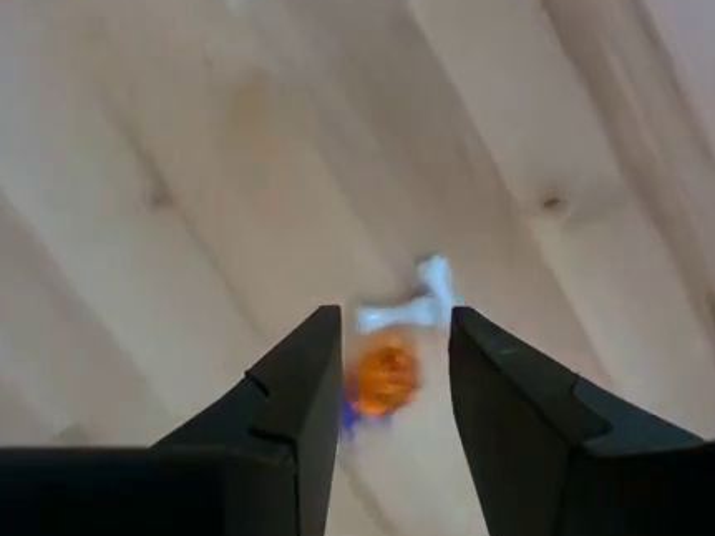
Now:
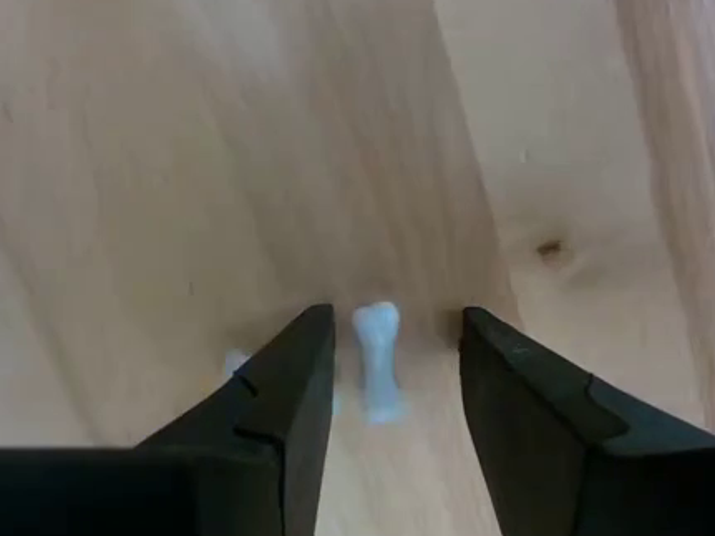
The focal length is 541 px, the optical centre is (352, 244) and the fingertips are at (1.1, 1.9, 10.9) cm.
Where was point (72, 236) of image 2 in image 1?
[254, 256]
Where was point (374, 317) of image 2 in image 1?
[433, 268]
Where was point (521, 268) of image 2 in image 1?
[536, 218]
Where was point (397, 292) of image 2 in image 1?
[451, 249]
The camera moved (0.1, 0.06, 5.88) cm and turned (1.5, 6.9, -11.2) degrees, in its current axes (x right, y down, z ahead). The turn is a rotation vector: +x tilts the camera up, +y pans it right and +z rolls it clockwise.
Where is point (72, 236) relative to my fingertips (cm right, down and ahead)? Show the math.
Same point in image 1: (254, 256)
Lens distortion: small
Without the rotation = (254, 256) rotated by (-1.5, -6.9, 11.2) degrees = (183, 244)
Shift in x = 183 - 72 = 111 px
Pixels from centre = 183 - 352 = -169 px
Depth = (focal length · move right - pixels from centre · move ahead) / shift = (541 · 0.1 - (-169) · 5.88) / 111 = (54.1 - (-993.72)) / 111 = 1047.82 / 111 = 9.4 cm
Right of the camera = (x - centre x) · depth / focal length = (72 - 352) · 9.4 / 541 = -4.9 cm
Down from the camera = (y - centre y) · depth / focal length = (236 - 244) · 9.4 / 541 = -0.1 cm
From the fingertips = (right, down, depth) - fingertips = (-4.9, -0.1, 9.4) - (1.1, 1.9, 10.9) = (-6.0, -2.0, -1.5) cm
Between the fingers? no
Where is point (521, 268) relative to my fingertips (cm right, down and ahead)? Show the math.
Same point in image 1: (536, 218)
Lens distortion: small
Without the rotation = (536, 218) rotated by (-1.5, -6.9, 11.2) degrees = (466, 262)
Shift in x = 466 - 521 = -55 px
Pixels from centre = 466 - 352 = 114 px
Depth = (focal length · move right - pixels from centre · move ahead) / shift = (541 · 0.1 - 114 · 5.88) / (-55) = (54.1 - 670.32) / (-55) = -616.22 / (-55) = 11.2 cm
Right of the camera = (x - centre x) · depth / focal length = (521 - 352) · 11.2 / 541 = 3.5 cm
Down from the camera = (y - centre y) · depth / focal length = (268 - 244) · 11.2 / 541 = 0.5 cm
From the fingertips = (right, down, depth) - fingertips = (3.5, 0.5, 11.2) - (1.1, 1.9, 10.9) = (2.4, -1.4, 0.3) cm
Between the fingers? maybe
